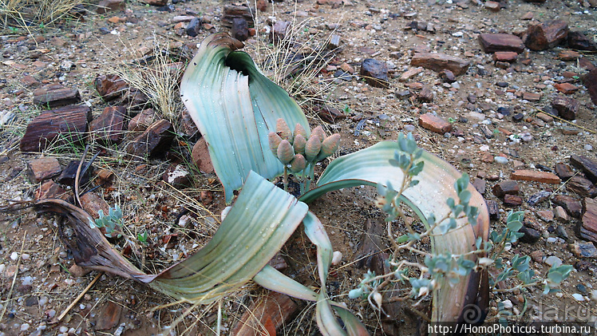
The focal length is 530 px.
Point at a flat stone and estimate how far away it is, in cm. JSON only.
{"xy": [440, 62], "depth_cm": 136.5}
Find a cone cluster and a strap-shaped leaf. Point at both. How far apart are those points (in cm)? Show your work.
Cone cluster: at (301, 145), depth ≈ 84.5 cm
Strap-shaped leaf: at (423, 205), depth ≈ 79.2 cm
Difference in the image plane ≈ 20.5 cm
Depth difference = 84.5 - 79.2 = 5.3 cm
Straight-line distance = √(difference in the image plane² + depth difference²) = √(20.5² + 5.3²) = 21.2 cm
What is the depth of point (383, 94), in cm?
129.1
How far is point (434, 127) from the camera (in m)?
1.176
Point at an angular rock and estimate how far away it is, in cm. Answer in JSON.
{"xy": [57, 128], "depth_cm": 109.3}
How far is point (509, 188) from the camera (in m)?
1.028
